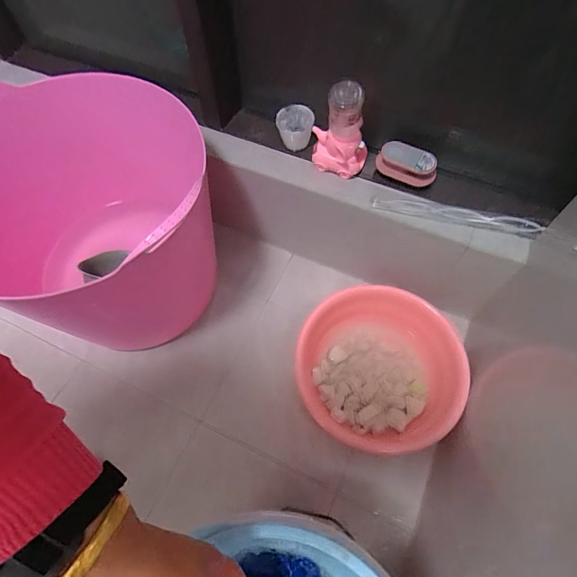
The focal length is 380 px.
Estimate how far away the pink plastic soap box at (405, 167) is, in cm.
72.2
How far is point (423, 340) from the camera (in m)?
0.705
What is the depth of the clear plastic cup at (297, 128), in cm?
76.0
